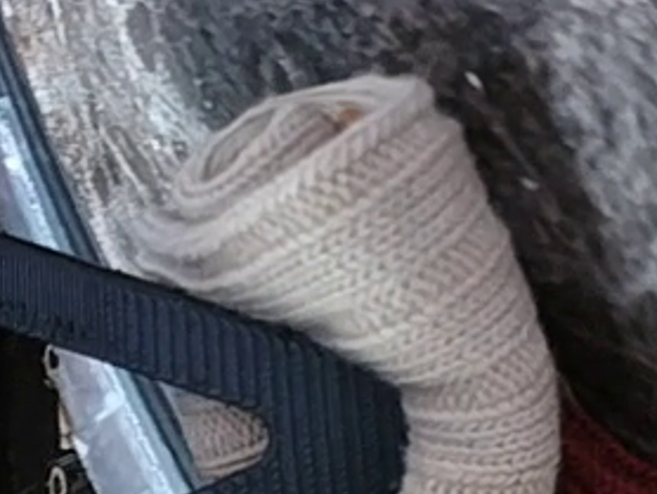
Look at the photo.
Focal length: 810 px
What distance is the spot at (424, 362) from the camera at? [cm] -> Around 7.6 cm.
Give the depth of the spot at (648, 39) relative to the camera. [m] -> The depth is 0.059 m.
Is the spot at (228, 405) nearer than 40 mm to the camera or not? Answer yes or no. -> No
